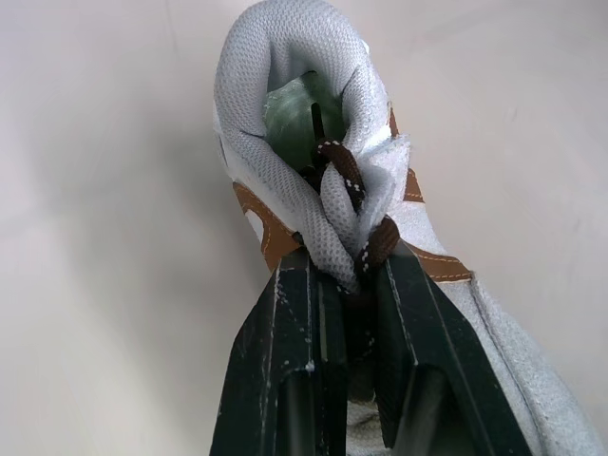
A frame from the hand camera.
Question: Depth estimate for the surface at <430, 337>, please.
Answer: Around 6.1 cm

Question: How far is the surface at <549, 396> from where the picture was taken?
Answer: Around 7.6 cm

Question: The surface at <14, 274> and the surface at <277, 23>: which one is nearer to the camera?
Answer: The surface at <277, 23>

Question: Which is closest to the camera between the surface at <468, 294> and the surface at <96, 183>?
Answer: The surface at <468, 294>

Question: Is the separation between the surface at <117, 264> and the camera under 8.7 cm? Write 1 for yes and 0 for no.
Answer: 0

